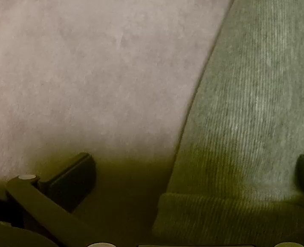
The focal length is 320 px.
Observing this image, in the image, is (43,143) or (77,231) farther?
(43,143)

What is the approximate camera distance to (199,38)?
19.8 cm

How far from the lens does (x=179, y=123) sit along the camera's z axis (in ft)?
0.583

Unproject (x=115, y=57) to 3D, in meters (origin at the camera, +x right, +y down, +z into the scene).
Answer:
(-0.022, -0.038, 0.185)

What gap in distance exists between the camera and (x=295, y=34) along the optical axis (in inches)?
6.03

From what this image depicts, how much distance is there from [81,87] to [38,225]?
107 millimetres

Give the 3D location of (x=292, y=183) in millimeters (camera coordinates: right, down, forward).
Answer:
(65, 30, 140)

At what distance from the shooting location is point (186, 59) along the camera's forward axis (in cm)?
19.2

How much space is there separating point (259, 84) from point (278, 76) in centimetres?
1.3

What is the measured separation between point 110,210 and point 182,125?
0.201 feet

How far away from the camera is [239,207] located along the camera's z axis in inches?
5.11

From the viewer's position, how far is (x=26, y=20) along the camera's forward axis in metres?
0.184

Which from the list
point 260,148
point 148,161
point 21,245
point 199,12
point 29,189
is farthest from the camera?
point 199,12

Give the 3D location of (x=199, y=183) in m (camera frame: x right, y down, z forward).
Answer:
(0.020, 0.026, 0.136)

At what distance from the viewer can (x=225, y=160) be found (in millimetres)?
138

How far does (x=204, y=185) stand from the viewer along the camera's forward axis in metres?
0.136

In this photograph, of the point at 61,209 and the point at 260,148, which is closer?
the point at 61,209

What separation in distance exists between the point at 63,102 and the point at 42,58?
3.1 cm

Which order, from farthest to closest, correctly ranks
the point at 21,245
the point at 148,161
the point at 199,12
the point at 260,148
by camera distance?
the point at 199,12 > the point at 148,161 > the point at 260,148 > the point at 21,245

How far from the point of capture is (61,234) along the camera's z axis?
0.074 m

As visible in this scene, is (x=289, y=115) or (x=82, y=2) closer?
(x=289, y=115)

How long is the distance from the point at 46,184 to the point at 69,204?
18 mm

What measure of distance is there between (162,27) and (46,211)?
0.146 m
